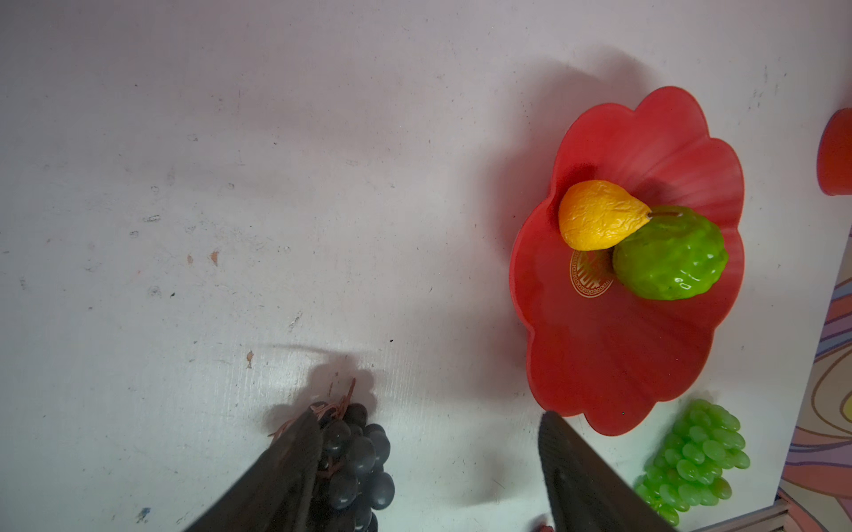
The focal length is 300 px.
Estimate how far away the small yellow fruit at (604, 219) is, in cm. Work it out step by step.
Physical size ≈ 4.7 cm
Edges: (600, 180), (607, 247)
Size in pixels = √((607 − 600)² + (247 − 180)²) = 67 px
Depth = focal length × physical size ÷ size in pixels = 300 × 4.7 ÷ 67 = 21.0 cm
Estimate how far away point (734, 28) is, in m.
0.30
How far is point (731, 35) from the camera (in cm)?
30.2
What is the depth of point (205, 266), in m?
0.18
